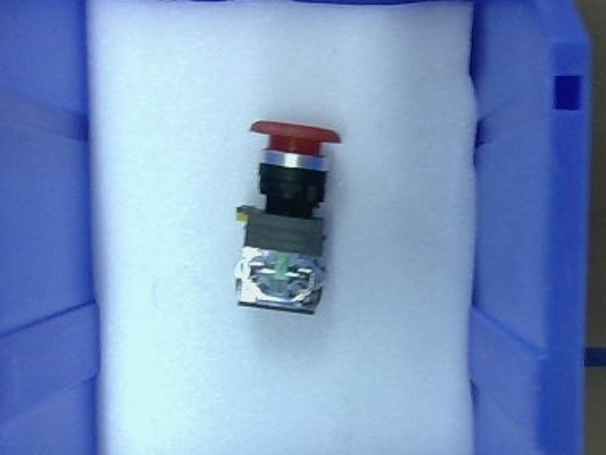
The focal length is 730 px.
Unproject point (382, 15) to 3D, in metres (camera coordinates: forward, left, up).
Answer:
(0.325, -0.035, 0.093)

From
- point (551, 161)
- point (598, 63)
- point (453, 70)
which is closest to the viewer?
point (551, 161)

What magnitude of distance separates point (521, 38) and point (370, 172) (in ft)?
0.317

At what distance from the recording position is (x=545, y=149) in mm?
223

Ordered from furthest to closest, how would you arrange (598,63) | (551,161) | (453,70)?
(598,63) > (453,70) > (551,161)

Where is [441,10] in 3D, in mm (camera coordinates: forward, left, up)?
(323, -60, 94)

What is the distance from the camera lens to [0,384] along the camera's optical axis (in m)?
0.248

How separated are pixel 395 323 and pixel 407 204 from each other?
0.176 ft

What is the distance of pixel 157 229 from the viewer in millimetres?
332

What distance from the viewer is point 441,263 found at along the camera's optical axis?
32.6cm

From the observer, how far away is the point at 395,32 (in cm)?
32.5

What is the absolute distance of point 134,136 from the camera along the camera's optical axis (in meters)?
0.332

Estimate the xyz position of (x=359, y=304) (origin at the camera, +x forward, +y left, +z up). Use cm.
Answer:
(32.9, -2.5, -3.5)

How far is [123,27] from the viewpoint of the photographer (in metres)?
0.331

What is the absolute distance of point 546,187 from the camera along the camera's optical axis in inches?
8.69

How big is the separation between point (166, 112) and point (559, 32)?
0.176 meters

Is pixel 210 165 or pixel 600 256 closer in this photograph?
pixel 210 165

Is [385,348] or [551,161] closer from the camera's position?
[551,161]

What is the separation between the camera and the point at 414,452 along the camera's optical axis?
1.079ft

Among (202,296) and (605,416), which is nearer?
(202,296)

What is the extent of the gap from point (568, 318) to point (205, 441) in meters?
0.184

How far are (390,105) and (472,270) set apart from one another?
8.2 centimetres

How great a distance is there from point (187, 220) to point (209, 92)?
0.057 m
